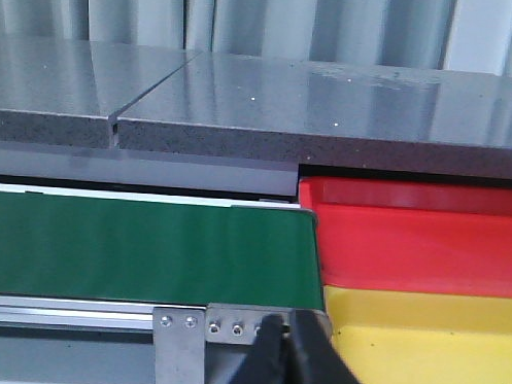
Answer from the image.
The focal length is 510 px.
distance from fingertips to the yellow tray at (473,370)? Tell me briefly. The separation between the fingertips and the yellow tray at (473,370) measures 31.2 cm.
